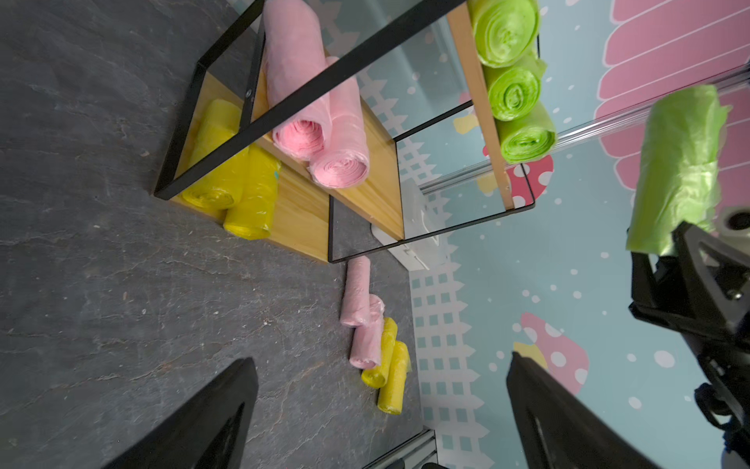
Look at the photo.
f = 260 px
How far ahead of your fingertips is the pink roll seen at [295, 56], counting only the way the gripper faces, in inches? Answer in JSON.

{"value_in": 7.5}

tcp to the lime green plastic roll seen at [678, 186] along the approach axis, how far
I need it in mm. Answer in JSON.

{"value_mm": 150}

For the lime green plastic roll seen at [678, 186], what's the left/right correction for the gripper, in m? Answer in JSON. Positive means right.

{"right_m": 0.256}

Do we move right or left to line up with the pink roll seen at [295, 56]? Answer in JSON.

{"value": "left"}

